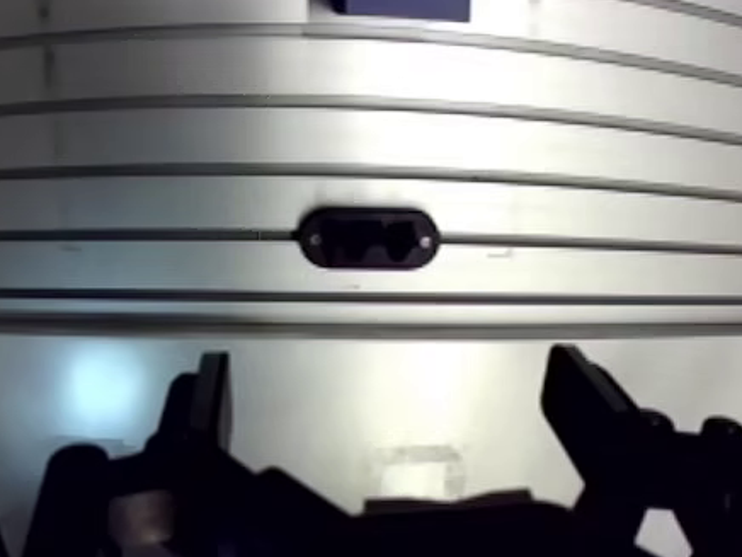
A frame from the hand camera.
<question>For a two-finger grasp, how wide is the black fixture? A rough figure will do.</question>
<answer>Approximately 0.05 metres</answer>
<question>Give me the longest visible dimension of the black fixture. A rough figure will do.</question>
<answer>Approximately 0.11 metres</answer>
